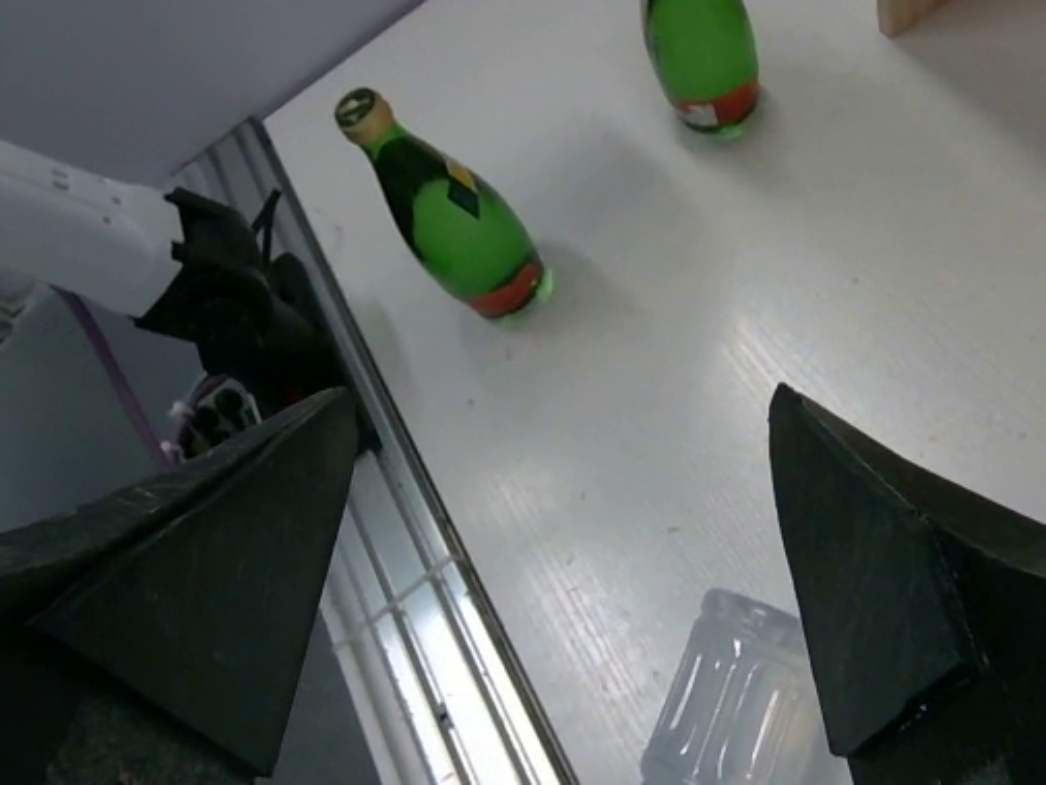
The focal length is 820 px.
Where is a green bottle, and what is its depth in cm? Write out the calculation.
Location: (462, 232)
Endpoints: (400, 231), (467, 172)
Apparent size = sqrt((467 - 400)^2 + (231 - 172)^2) = 89 px
Physical size: about 5.2 cm
Distance = focal length * physical size / apparent size = 820 * 5.2 / 89 = 47.9 cm
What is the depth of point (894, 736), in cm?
8.7
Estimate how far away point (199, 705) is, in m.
0.09
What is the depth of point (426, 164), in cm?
45.6
